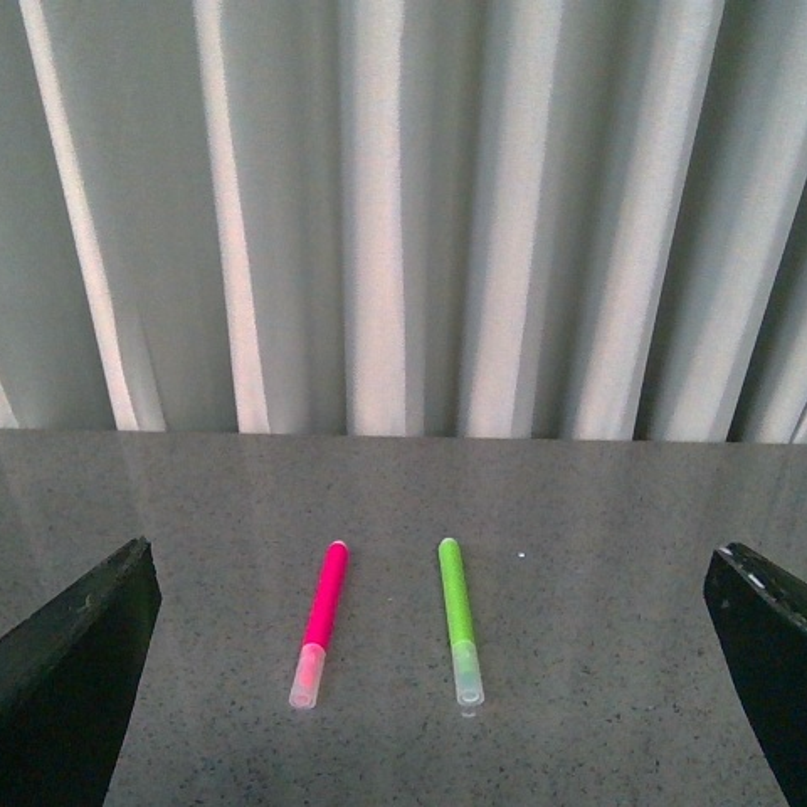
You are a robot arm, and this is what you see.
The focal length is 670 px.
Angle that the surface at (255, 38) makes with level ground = 87 deg
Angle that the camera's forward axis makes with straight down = 63 deg
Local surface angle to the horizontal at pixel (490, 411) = 86 deg
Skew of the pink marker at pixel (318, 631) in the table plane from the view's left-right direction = 86 deg
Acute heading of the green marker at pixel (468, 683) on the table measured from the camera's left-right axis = 88 deg
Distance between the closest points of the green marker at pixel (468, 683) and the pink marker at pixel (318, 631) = 0.068 metres
